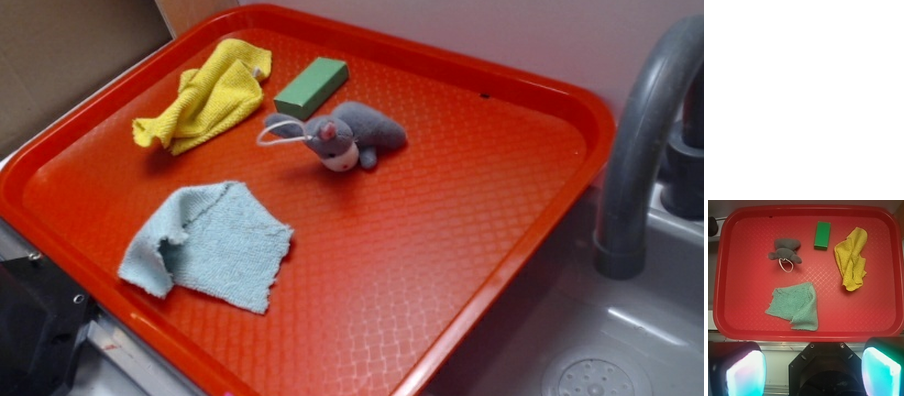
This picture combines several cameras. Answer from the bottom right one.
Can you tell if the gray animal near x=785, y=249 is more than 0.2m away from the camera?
Yes.
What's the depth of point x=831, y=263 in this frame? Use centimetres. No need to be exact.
The depth is 30cm.
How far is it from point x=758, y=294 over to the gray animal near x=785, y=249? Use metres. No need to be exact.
They're about 0.11m apart.
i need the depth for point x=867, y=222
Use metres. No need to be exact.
It's 0.30m away.
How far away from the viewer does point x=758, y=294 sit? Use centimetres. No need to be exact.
I'd estimate 30cm.
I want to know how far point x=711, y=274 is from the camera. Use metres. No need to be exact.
Maybe 0.32m.
